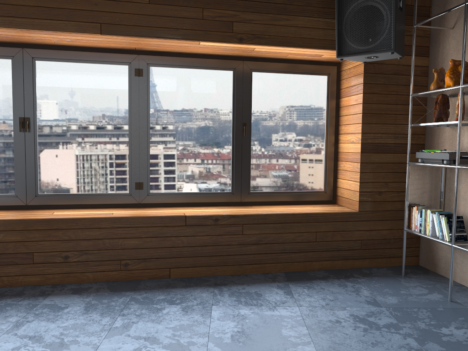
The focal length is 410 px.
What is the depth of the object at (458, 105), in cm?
307.4
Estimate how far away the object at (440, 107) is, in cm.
327.0
